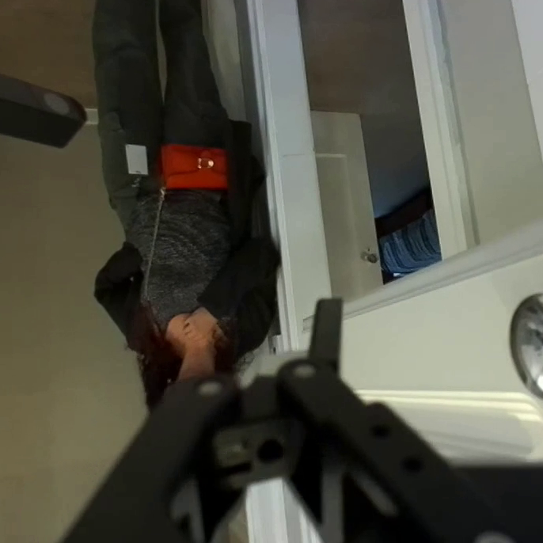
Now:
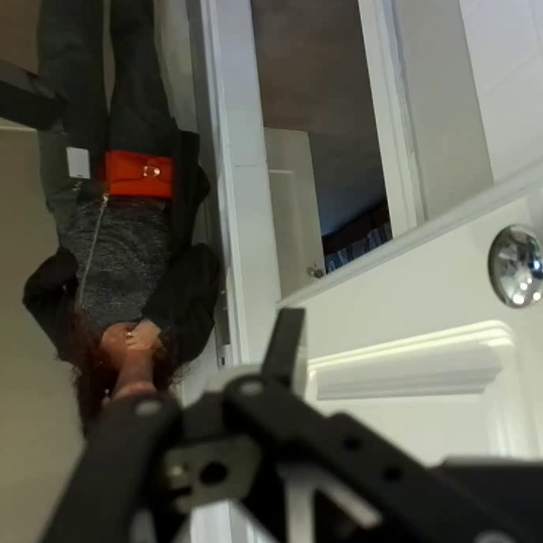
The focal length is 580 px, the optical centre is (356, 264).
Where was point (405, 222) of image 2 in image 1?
[451, 219]
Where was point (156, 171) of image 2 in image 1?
[210, 163]
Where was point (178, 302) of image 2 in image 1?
[229, 295]
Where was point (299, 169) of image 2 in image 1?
[351, 153]
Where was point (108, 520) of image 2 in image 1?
on the gripper
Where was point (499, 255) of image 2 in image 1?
[525, 321]
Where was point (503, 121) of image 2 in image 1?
out of view
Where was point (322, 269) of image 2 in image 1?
[375, 254]
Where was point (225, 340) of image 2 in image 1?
[277, 331]
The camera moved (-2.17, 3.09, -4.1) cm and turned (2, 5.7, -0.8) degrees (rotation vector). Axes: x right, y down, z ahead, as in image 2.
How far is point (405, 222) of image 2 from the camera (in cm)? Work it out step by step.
Same point in image 1: (451, 219)
Lens distortion: small
Corrected for the turn = (451, 219) rotated by (-2, -5.7, 0.8) degrees = (393, 241)
Disparity in y = 241 − 222 = 19 px
Pixels from centre = 241 − 264 = -23 px
Depth = (focal length × move down − pixels from centre × move ahead) / disparity = (580 × 3.09 − (-23) × (-4.1)) / 19 = (1792.2 − 94.3) / 19 = 1697.9 / 19 = 89.4 cm
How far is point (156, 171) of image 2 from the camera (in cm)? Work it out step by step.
Same point in image 1: (210, 163)
Lens distortion: small
Corrected for the turn = (210, 163) rotated by (-2, -5.7, 0.8) degrees = (149, 179)
Disparity in y = 179 − 171 = 8 px, too small to triangulate
Depth ≈ 167.8 cm
